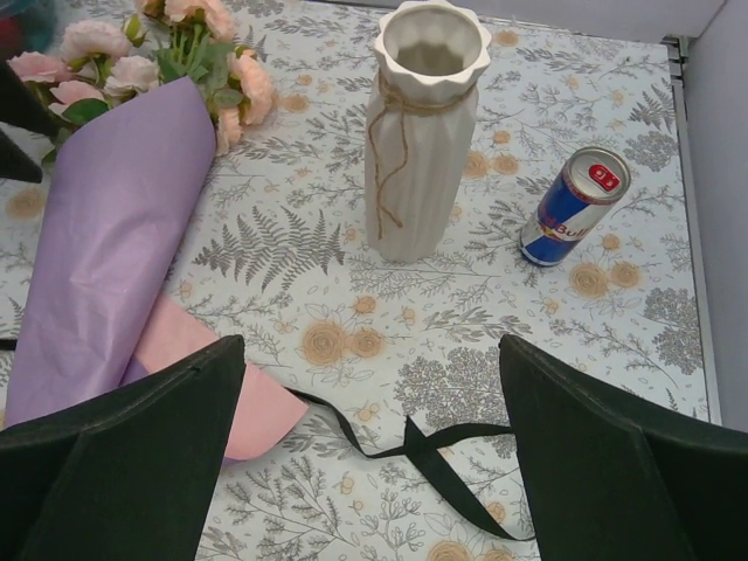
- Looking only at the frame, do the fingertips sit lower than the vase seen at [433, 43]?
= yes
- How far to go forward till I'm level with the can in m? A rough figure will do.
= 0.22
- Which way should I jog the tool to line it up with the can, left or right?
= right
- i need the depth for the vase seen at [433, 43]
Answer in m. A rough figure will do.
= 0.30
